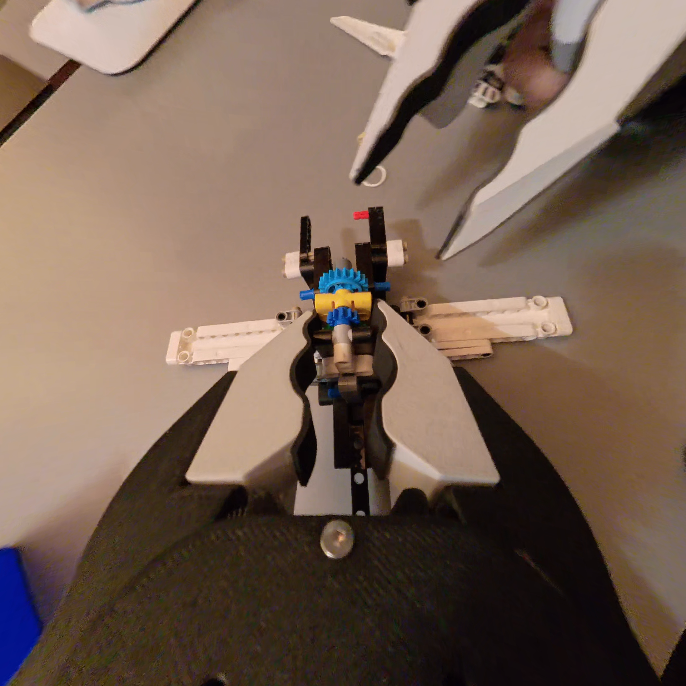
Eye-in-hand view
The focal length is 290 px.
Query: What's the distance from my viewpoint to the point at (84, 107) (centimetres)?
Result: 26.7 centimetres or so.
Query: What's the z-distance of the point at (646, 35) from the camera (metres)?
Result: 0.085 metres from the camera.
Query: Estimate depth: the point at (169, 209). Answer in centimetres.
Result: About 22.4 centimetres from the camera.
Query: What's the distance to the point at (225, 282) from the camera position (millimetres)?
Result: Approximately 201 millimetres.
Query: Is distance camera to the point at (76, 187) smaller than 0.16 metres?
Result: no
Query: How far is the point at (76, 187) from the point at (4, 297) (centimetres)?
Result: Around 10.5 centimetres.
